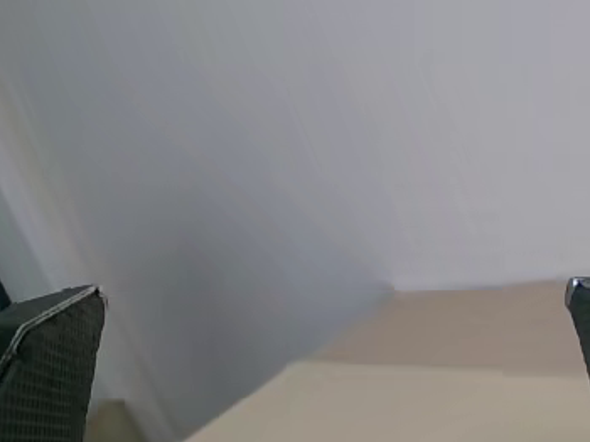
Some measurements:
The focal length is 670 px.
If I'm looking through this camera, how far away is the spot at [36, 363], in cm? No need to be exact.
7 cm or so.
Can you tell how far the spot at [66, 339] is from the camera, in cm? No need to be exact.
The camera is 8 cm from the spot at [66, 339].
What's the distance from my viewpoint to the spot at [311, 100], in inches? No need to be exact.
34 in.
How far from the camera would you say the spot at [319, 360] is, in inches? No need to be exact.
Depth: 31 in.
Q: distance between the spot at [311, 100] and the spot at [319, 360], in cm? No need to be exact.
Close to 33 cm.
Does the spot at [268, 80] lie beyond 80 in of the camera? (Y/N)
N
